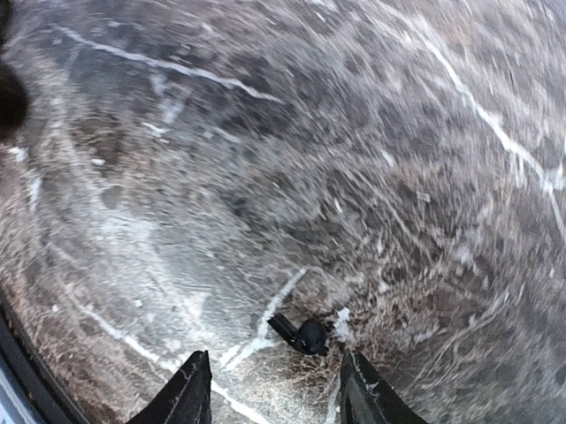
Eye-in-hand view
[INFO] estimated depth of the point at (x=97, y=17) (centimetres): 20.7
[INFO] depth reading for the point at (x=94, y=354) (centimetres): 15.4
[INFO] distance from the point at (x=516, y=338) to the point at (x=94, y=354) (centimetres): 26.5
